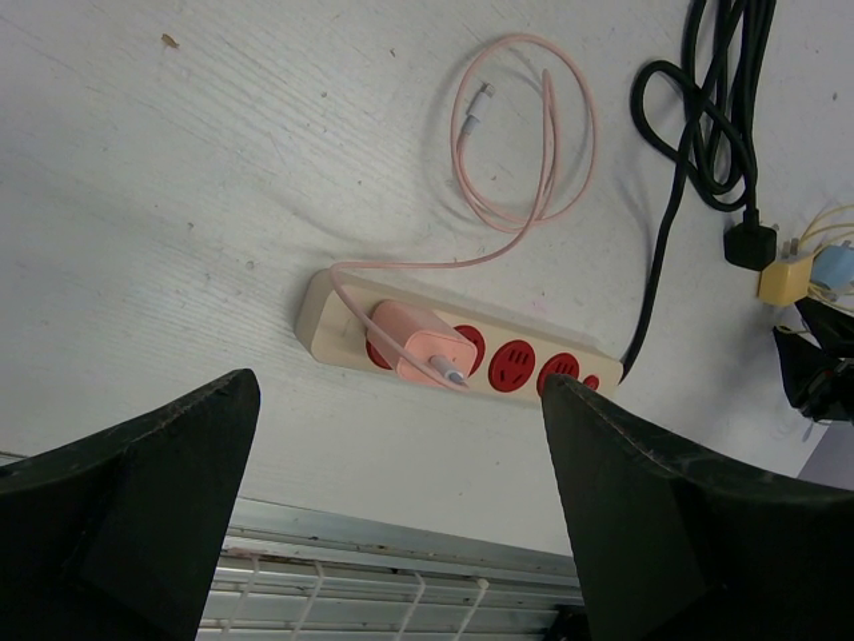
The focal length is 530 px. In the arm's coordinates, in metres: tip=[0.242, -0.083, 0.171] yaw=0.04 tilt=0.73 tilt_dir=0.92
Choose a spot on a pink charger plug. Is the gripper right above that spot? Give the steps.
Pink charger plug: at (416, 327)
Spot straight below the gripper: (262, 269)
Gap right in the picture ≈ 0.053 m
Gap up in the picture ≈ -0.020 m
Picture right, in the arm's axes = (cos(yaw), sin(yaw)) = (cos(0.04), sin(0.04)) = (0.999, 0.040)
Picture up, in the arm's axes = (-sin(yaw), cos(yaw)) = (-0.040, 0.999)
Move = gap right · picture right + gap up · picture up = 0.053 · (0.999, 0.040) + (-0.020) · (-0.040, 0.999) = (0.054, -0.018) m
New position = tip + move = (0.242, -0.083) + (0.054, -0.018) = (0.296, -0.101) m
Distance to move = √(0.054² + (-0.018)²) = 0.057 m
Lined up (within 0.02 m)? 0.057 ≥ 0.02, so no
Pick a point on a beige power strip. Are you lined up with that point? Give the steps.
Beige power strip: at (517, 354)
Spot straight below the gripper: (262, 269)
Gap right in the picture ≈ 0.148 m
Gap up in the picture ≈ -0.068 m
Picture right, in the arm's axes = (cos(yaw), sin(yaw)) = (cos(0.04), sin(0.04)) = (0.999, 0.040)
Picture up, in the arm's axes = (-sin(yaw), cos(yaw)) = (-0.040, 0.999)
Move = gap right · picture right + gap up · picture up = 0.148 · (0.999, 0.040) + (-0.068) · (-0.040, 0.999) = (0.151, -0.062) m
New position = tip + move = (0.242, -0.083) + (0.151, -0.062) = (0.393, -0.145) m
Distance to move = √(0.151² + (-0.062)²) = 0.163 m
Lined up (within 0.02 m)? 0.163 ≥ 0.02, so no
